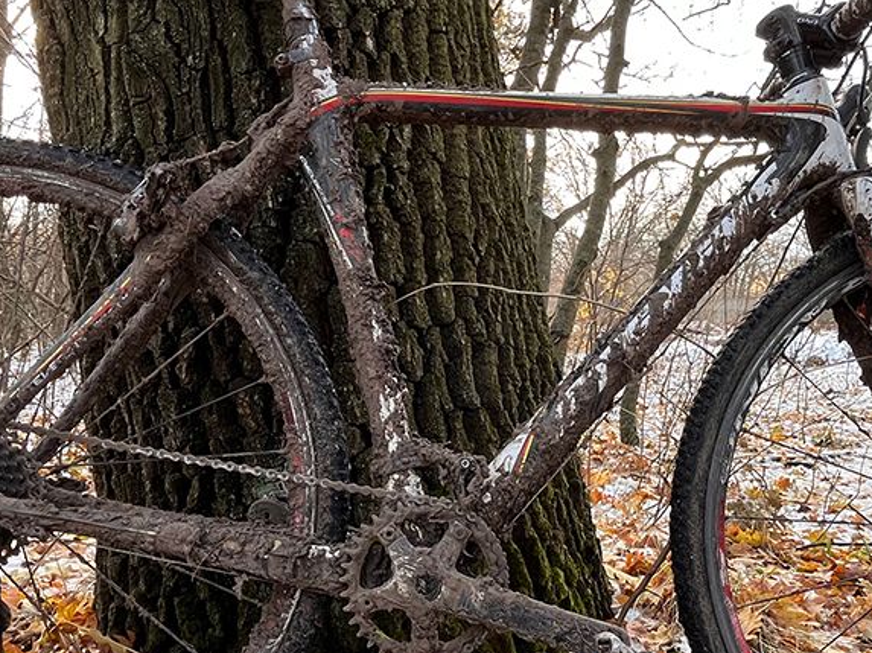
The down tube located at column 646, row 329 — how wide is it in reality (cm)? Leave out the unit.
4.3

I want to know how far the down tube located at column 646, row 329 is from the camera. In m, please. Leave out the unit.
0.897

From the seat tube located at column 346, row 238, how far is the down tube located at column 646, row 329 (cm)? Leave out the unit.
30.3

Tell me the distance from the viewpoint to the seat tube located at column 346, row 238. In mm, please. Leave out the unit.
885

